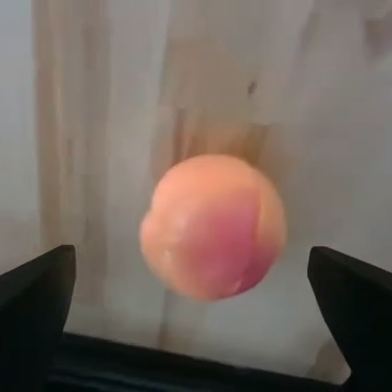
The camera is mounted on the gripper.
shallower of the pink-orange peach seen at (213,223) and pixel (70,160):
the pink-orange peach seen at (213,223)
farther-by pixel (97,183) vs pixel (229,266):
2.6 centimetres
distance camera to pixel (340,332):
9.5 centimetres
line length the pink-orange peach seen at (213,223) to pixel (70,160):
7.4 centimetres
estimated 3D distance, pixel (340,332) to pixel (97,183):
11.5 centimetres
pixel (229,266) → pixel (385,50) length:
9.6 centimetres
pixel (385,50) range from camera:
13.3 centimetres
